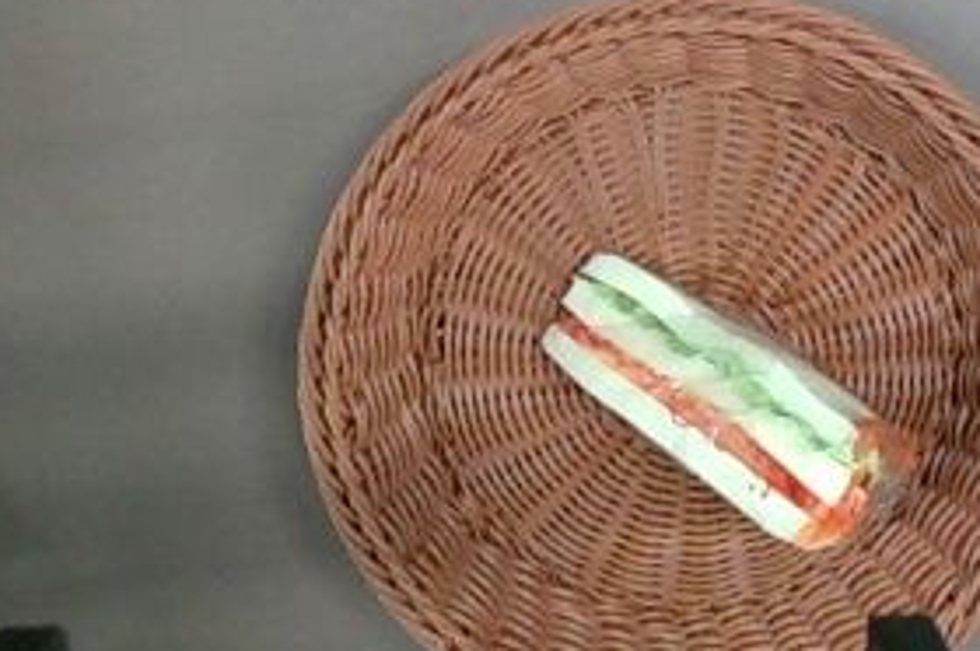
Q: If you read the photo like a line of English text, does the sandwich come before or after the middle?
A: after
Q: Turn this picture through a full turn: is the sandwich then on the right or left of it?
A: right
